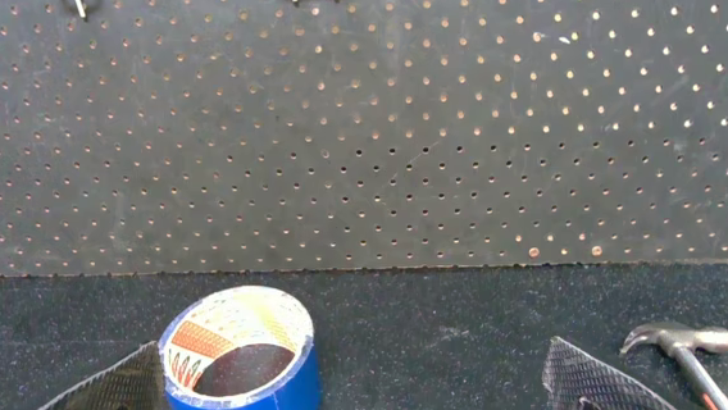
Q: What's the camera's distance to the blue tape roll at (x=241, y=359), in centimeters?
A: Approximately 28.7 centimeters
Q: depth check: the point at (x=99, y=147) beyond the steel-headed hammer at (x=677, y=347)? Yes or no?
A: Yes
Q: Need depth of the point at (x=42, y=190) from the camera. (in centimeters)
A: Approximately 35.1 centimeters
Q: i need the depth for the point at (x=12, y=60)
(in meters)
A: Approximately 0.315 meters
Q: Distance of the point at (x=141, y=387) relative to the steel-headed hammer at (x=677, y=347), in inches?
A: Approximately 12.1 inches
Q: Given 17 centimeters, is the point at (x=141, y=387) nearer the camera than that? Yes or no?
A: Yes
